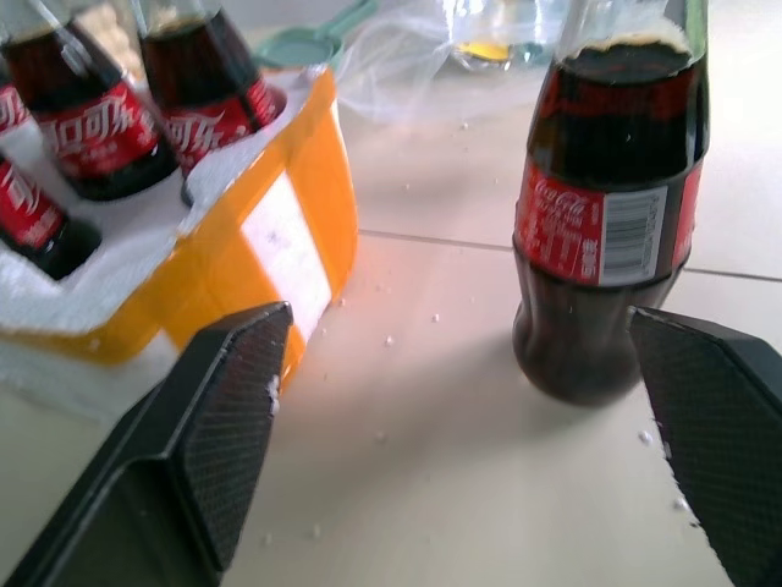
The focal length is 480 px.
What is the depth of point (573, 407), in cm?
20.3
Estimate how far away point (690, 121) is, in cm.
12.9
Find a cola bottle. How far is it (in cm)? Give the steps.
Position in the image: (617, 143)
Edges: (523, 181), (694, 211)
Apparent size = √((694 − 523)² + (211 − 181)²) = 174 px
Real size ≈ 5.1 cm
Distance = focal length × real size ÷ apparent size = 480 × 5.1 ÷ 174 = 14.1 cm
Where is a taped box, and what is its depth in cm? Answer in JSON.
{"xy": [266, 232], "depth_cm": 19.5}
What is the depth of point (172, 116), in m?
0.201
